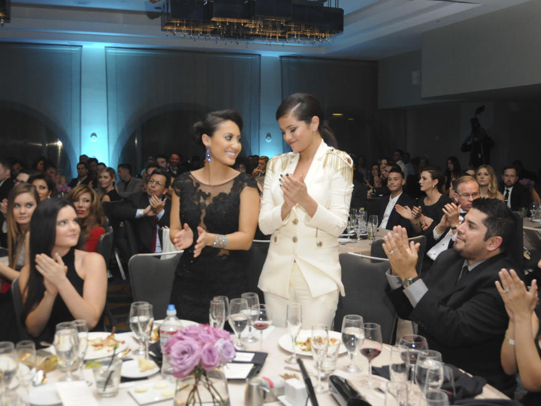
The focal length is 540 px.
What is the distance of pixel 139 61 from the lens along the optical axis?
1242 cm

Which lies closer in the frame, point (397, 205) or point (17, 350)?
point (17, 350)

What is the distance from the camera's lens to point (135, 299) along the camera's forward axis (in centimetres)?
333

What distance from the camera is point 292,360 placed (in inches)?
78.2

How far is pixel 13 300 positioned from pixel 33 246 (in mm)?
340

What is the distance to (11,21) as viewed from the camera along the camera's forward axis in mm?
10603

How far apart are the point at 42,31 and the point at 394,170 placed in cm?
865

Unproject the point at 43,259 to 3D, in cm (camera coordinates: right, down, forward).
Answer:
(-99, 24, 235)

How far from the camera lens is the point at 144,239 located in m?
6.11

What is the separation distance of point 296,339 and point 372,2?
9.38 metres

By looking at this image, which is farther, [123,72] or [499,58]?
[123,72]

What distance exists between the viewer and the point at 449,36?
397 inches

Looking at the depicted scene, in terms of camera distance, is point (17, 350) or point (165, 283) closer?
point (17, 350)

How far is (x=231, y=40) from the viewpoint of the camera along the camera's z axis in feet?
36.2

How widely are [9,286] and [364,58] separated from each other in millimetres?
11907

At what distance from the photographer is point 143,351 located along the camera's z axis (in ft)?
6.81

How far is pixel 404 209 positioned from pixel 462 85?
18.9 feet

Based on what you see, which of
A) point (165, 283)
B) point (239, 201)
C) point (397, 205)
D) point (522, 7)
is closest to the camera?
point (239, 201)

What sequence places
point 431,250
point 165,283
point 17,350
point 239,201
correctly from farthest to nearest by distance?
point 431,250 > point 165,283 > point 239,201 > point 17,350

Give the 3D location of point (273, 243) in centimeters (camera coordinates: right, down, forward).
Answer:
(2, 20, 266)

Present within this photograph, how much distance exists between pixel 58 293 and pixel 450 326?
1798 mm

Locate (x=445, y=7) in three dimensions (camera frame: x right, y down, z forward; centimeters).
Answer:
(302, -338, 924)

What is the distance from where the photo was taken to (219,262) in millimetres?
2820
